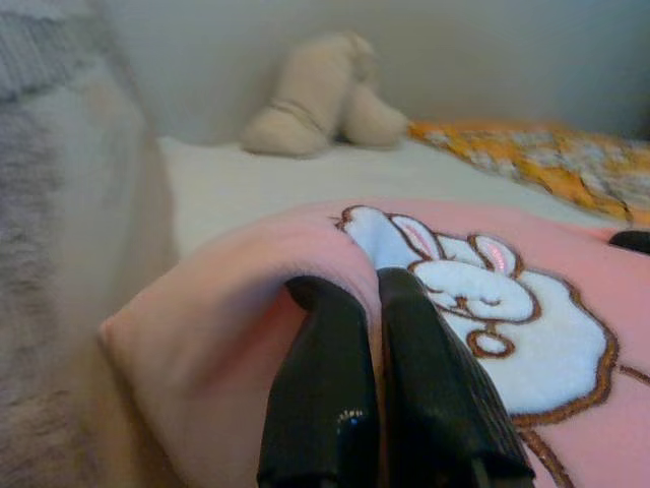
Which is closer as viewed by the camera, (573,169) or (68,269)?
(68,269)

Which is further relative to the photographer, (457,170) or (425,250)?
(457,170)

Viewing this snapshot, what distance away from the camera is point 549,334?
0.358 ft

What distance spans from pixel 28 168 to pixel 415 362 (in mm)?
297

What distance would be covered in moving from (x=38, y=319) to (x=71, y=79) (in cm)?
34.8

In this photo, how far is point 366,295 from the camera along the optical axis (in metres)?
0.077

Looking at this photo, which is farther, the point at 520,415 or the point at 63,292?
the point at 63,292

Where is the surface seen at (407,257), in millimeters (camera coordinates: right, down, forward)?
(24, 4, 126)

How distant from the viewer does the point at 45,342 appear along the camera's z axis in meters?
0.218

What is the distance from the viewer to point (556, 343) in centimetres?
10.6

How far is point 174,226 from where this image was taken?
68.6 cm

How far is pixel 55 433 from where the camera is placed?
19.7cm

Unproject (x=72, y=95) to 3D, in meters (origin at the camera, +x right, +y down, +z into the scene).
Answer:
(-0.271, -0.158, 0.438)

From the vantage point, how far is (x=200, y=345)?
3.85 inches

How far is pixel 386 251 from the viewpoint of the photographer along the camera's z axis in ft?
0.378

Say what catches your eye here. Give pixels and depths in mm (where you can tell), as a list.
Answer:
- beige plush toy (319, 97)
- embroidered white rabbit (477, 311): 115 mm
- orange patterned cloth (537, 153): 1240 mm

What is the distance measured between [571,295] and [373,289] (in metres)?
0.084

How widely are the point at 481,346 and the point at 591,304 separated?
0.163ft
